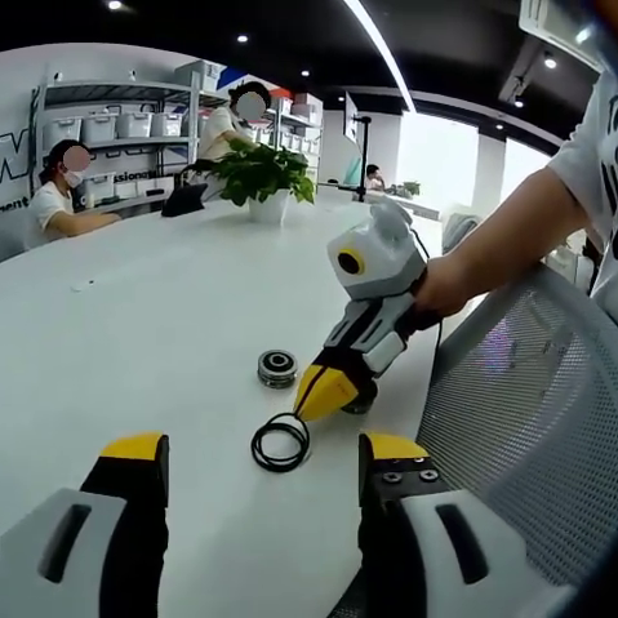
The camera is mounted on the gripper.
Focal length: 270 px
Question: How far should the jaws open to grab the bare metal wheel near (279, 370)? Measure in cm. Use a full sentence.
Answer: In reality, the bare metal wheel near (279, 370) is 4.0 cm wide.

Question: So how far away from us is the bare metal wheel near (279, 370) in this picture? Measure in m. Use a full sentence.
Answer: From the viewpoint of this photo, the bare metal wheel near (279, 370) is 0.270 m away.

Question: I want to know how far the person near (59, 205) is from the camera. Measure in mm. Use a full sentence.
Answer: The camera sees the person near (59, 205) at a depth of 819 mm.

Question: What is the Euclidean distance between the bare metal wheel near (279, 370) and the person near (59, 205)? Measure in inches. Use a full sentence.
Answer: The distance of the bare metal wheel near (279, 370) from the person near (59, 205) is about 46.7 in.

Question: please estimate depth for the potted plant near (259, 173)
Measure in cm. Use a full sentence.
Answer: The potted plant near (259, 173) has a depth from the camera of 79.0 cm.

